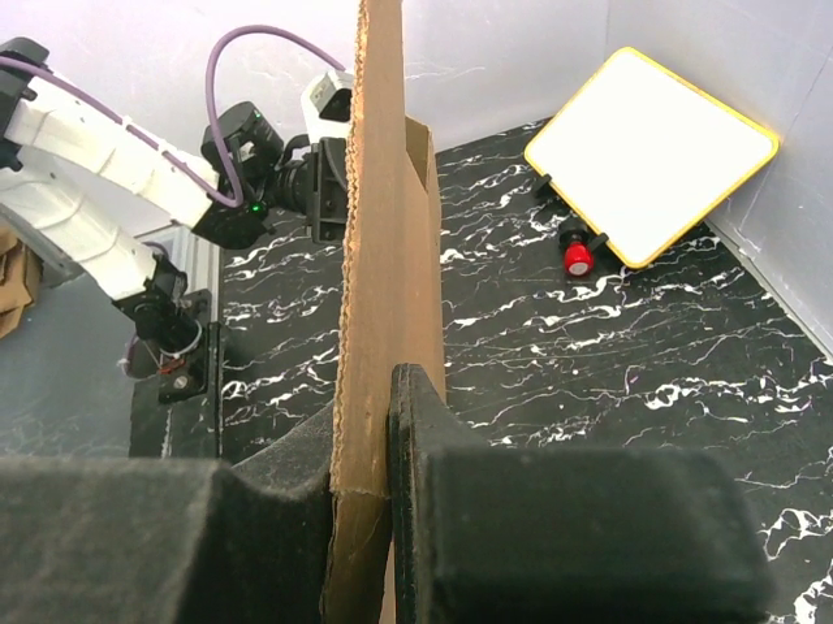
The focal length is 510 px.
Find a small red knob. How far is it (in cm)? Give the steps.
Location: (577, 256)
Opposite edges: (578, 242), (578, 276)
Size in the image = 276 − 242 = 34 px
True size ≈ 4.5 cm
Distance from the camera = focal length × true size / size in the image = 510 × 4.5 / 34 = 67.5 cm
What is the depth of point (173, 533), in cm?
3.4
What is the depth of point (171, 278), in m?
0.668
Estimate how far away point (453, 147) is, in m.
0.917
